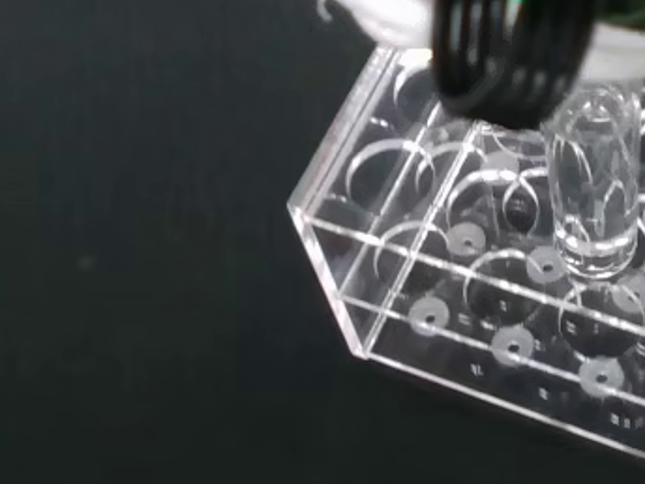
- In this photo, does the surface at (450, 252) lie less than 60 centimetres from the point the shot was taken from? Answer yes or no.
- yes
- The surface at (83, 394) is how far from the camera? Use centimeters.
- 31.6 centimetres
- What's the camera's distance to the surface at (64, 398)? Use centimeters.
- 31.6 centimetres
